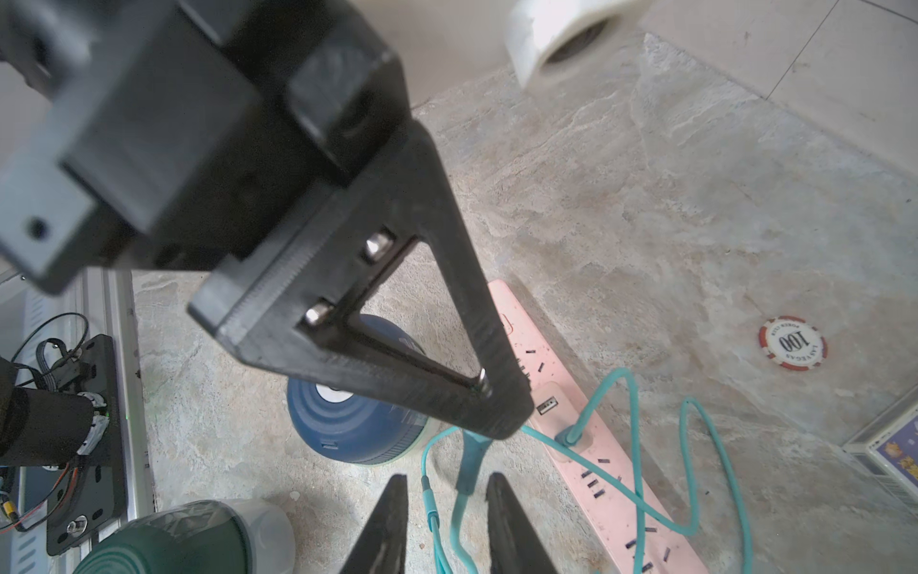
How far away from the viewer does the poker chip at (x=792, y=342) sit? 0.247 meters
distance left right from fingers to the dark blue grinder at (x=355, y=422)? Left: 0.050 meters
Identify whether the end effector should move up or down in the wrist image to point at the tape roll at (x=561, y=30). Up
Find the distance between the dark blue grinder at (x=355, y=422) and the camera. 0.176 meters
Which way is the tape roll at (x=561, y=30), left or right of the gripper jaws? Right
